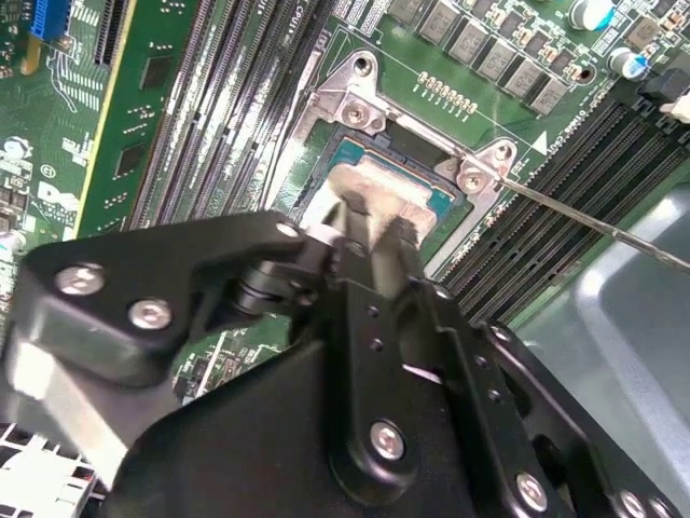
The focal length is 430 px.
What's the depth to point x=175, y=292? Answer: About 7.2 cm from the camera.
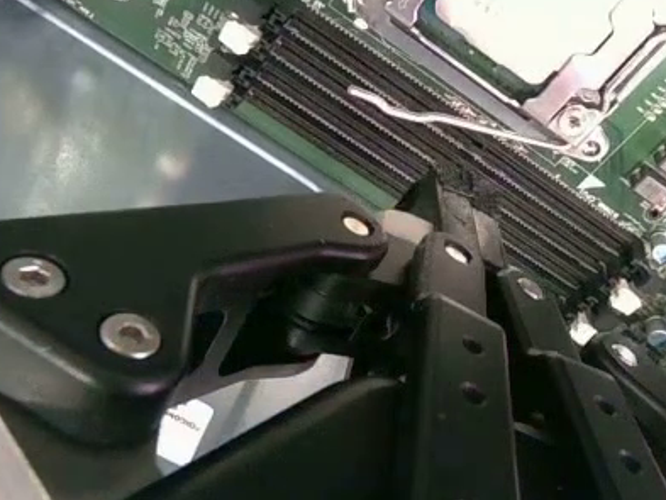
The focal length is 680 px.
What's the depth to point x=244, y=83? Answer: About 20.9 cm from the camera.
